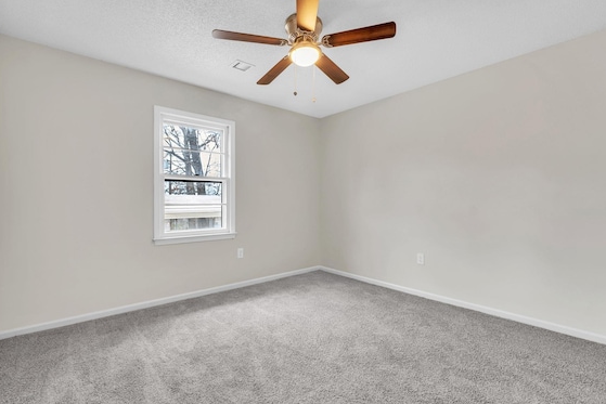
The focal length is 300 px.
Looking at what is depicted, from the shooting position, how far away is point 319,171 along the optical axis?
4.79 metres

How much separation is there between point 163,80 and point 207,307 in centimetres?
247

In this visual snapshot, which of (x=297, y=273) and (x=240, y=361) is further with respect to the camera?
(x=297, y=273)

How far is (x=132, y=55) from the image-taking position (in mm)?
2844

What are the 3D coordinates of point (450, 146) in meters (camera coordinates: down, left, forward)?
(-0.59, -1.59, 3.15)

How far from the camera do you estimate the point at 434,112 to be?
329 centimetres

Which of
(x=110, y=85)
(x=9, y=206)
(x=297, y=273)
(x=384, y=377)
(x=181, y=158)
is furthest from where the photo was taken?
(x=297, y=273)

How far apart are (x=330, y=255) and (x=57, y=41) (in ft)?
12.6

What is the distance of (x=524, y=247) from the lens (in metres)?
2.59

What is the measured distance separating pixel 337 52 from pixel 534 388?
2839 millimetres

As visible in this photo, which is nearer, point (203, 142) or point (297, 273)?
point (203, 142)

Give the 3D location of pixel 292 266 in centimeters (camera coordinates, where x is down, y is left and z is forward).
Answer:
(98, 15, 442)

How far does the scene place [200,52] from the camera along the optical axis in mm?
2735

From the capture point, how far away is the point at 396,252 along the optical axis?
3659 mm

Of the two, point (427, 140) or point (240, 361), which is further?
point (427, 140)

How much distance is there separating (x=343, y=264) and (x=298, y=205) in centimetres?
112

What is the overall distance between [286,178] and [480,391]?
11.0 feet

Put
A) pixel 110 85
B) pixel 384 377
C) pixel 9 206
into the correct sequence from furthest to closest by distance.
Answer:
pixel 110 85 > pixel 9 206 > pixel 384 377

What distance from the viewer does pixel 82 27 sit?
95.4 inches

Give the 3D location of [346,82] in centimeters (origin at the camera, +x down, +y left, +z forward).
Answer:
(-133, -49, 337)

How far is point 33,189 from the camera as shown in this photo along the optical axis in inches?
103

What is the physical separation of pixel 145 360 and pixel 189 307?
42.0 inches

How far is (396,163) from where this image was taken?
12.1 ft
